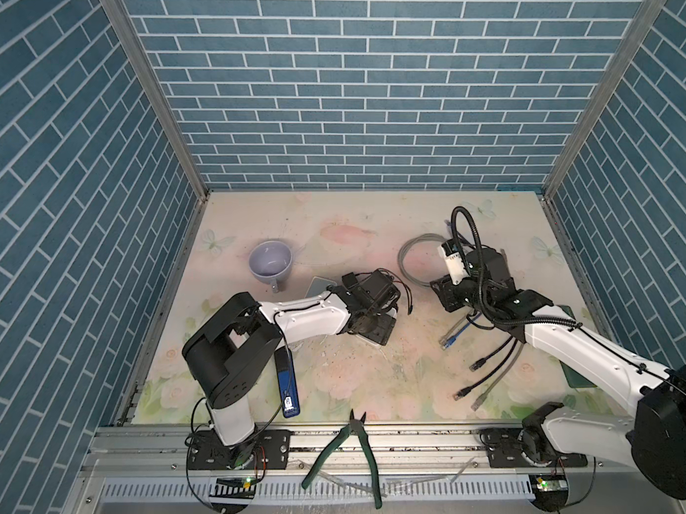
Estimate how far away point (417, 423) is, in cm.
80.8
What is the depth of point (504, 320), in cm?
60.8
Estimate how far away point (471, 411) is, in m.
0.807
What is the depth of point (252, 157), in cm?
117.5
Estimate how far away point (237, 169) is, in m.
1.208
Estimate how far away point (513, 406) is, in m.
0.815
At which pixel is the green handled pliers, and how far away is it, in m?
(355, 424), 0.780 m
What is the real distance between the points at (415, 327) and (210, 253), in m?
0.632
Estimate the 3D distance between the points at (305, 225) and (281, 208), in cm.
11.5
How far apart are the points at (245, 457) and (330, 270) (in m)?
0.503
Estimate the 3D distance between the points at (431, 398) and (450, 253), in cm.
34.1
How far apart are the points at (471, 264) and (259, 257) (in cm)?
59.3
